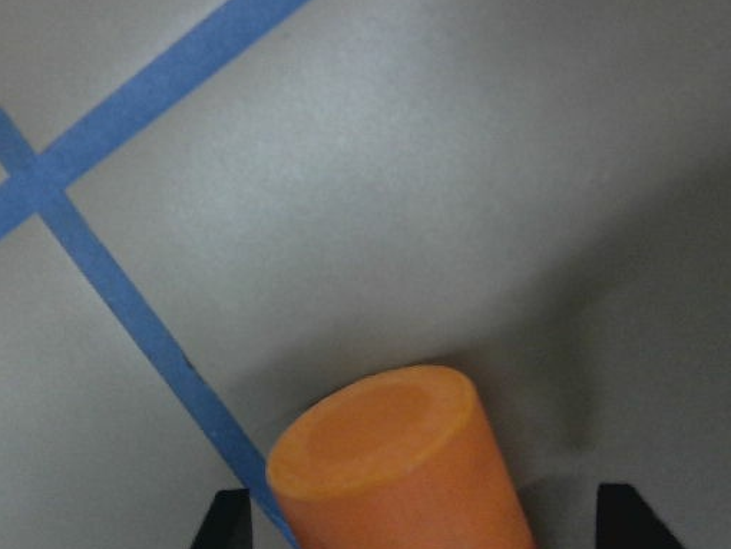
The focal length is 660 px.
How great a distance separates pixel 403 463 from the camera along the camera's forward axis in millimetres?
117

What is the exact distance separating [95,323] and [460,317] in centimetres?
9.1

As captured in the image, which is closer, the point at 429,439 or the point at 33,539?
the point at 429,439

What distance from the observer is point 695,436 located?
0.147 m

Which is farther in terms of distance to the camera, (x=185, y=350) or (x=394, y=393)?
(x=185, y=350)

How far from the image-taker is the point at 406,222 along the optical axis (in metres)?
0.144

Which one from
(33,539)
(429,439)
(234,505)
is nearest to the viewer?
(429,439)

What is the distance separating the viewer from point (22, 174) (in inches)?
6.22

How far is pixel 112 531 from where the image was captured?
18.9 cm

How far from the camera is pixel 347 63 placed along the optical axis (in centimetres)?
13.6

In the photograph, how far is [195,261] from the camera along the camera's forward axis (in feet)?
0.514

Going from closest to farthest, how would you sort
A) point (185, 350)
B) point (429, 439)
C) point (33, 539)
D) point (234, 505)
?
point (429, 439) < point (234, 505) < point (185, 350) < point (33, 539)

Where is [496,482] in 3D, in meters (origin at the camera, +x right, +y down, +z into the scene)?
(0.025, 0.040, 0.127)

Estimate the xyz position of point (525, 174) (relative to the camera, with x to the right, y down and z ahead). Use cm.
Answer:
(3.3, -2.1, 13.6)

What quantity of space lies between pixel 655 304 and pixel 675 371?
0.054 ft

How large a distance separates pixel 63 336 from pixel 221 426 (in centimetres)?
4.7

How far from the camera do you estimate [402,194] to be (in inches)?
5.59

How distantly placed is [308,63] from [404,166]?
0.095ft

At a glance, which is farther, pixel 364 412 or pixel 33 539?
pixel 33 539

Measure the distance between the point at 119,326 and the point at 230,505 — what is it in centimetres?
5.5

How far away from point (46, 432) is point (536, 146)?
0.148 meters

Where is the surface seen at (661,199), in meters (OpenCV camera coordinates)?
(0.059, -0.015, 0.133)

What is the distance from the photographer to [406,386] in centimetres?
14.1
